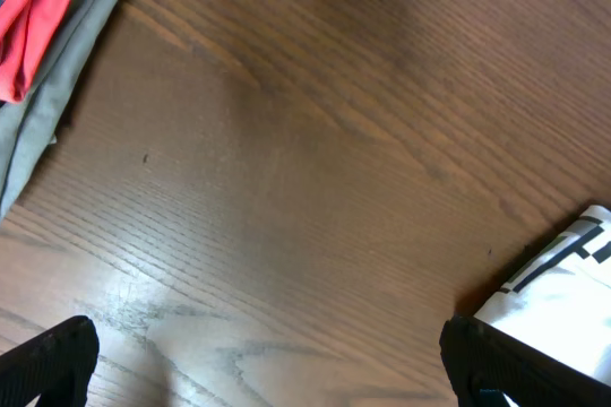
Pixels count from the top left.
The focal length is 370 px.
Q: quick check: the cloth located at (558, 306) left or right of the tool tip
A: Right.
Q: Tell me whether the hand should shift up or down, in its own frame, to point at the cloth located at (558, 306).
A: Down.
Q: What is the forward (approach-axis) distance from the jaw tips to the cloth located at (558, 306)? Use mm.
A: Approx. 180 mm.
